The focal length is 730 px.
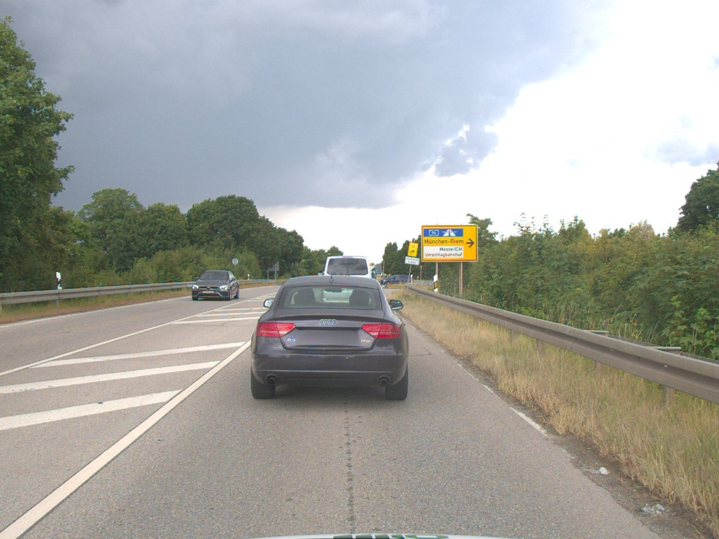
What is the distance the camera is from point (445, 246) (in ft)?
102

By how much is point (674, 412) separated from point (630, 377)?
167cm

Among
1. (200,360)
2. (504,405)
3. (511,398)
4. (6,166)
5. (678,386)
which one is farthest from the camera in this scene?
(6,166)

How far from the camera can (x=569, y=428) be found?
679cm

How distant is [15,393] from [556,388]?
6.31 metres

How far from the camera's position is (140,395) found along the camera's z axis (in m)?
8.59

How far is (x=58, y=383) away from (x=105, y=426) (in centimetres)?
285

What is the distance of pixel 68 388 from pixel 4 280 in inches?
812

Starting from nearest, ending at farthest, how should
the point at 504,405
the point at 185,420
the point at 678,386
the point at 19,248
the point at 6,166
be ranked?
1. the point at 678,386
2. the point at 185,420
3. the point at 504,405
4. the point at 6,166
5. the point at 19,248

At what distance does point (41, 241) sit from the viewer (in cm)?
3193

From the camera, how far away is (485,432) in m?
6.84

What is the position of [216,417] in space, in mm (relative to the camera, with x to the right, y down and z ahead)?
(-1460, 1437, 7417)

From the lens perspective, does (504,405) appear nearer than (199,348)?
Yes

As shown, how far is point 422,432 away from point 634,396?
7.46ft

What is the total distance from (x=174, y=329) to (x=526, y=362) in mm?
10391

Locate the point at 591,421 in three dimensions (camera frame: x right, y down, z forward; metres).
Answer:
(2.15, 1.34, 6.75)

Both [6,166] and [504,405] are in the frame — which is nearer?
[504,405]

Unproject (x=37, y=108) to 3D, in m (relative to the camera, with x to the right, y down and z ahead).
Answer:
(-10.11, -4.81, 22.65)

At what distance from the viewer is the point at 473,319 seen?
17.2 m

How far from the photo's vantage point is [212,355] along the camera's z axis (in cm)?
1262

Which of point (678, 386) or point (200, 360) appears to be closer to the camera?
point (678, 386)

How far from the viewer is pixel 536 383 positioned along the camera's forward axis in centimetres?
867

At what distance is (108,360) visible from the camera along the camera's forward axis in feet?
38.7
